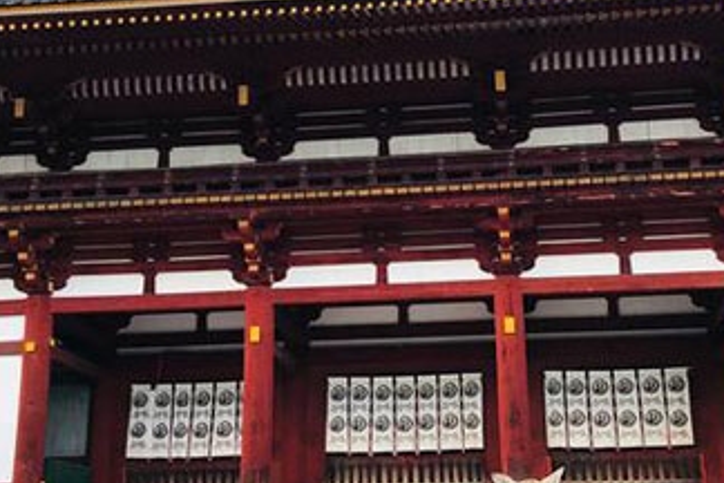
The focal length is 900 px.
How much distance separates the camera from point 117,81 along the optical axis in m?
13.9

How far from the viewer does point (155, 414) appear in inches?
598

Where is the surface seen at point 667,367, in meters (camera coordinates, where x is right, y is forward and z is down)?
(4.96, 14.30, 2.05)

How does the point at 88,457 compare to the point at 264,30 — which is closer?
the point at 264,30

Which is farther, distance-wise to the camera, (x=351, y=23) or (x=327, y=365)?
(x=327, y=365)

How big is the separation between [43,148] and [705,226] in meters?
10.2

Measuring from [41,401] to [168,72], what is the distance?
203 inches

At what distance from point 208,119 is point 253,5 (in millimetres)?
2795

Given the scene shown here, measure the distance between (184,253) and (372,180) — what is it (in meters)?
3.23

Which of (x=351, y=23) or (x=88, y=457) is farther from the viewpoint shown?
(x=88, y=457)

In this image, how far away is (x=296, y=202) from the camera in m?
12.5

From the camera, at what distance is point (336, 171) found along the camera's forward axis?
506 inches

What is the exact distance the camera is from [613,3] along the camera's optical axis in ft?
38.5

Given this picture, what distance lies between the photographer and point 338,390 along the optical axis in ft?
49.2

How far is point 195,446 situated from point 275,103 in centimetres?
583

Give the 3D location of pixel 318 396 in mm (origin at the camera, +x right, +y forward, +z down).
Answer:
(-729, 14932, 2609)

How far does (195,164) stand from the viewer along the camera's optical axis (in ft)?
46.8

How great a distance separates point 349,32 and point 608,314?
20.3 ft

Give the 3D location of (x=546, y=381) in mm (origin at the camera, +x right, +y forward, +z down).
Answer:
(3042, 14568, 2304)

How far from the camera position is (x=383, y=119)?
14.0m

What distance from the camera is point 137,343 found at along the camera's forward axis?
15.6 m
